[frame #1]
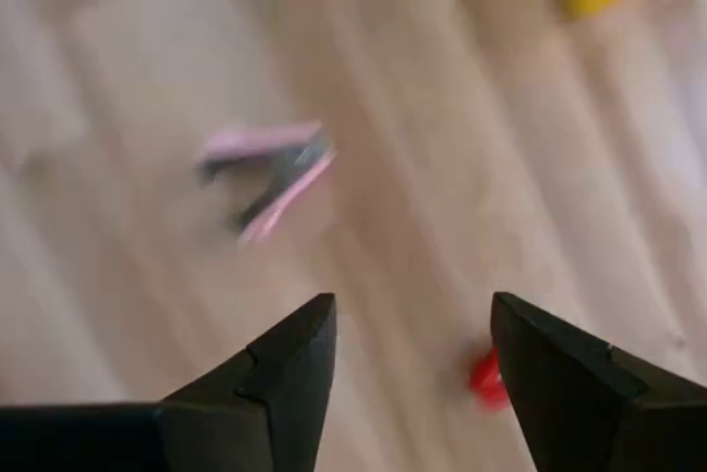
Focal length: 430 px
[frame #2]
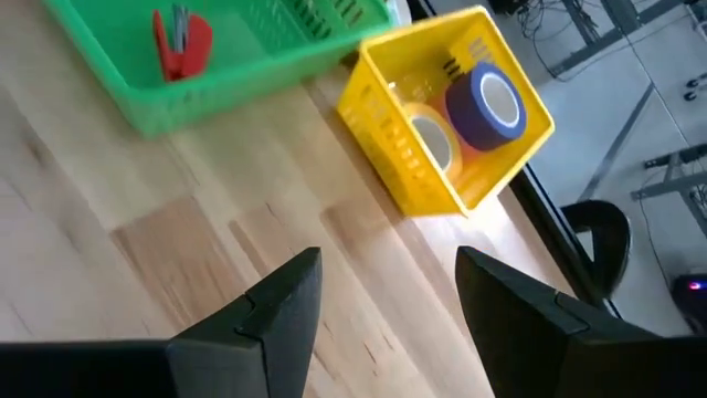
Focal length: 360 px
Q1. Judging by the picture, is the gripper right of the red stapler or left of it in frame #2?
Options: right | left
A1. right

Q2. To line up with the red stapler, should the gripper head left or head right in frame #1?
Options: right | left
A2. right

